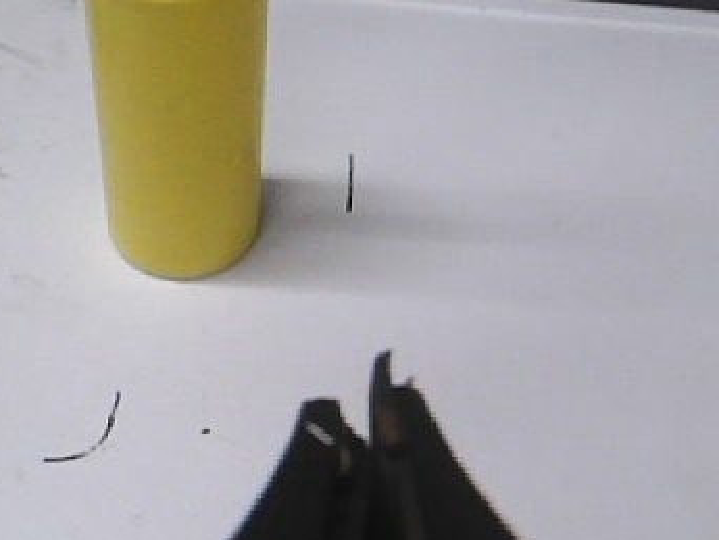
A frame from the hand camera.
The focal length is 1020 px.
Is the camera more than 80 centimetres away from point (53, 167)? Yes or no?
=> No.
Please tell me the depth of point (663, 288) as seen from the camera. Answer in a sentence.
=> The distance between the lens and point (663, 288) is 45.2 centimetres.
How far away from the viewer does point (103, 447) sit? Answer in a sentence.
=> Point (103, 447) is at a depth of 37.4 centimetres.
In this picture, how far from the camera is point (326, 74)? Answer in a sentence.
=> Point (326, 74) lies at roughly 52.5 centimetres from the camera.
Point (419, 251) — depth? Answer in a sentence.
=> The estimated depth of point (419, 251) from the camera is 45.3 centimetres.
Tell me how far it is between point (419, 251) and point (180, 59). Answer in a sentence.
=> A string stretched from point (419, 251) to point (180, 59) would measure 15.9 centimetres.
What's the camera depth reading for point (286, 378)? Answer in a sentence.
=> The depth of point (286, 378) is 40.1 centimetres.
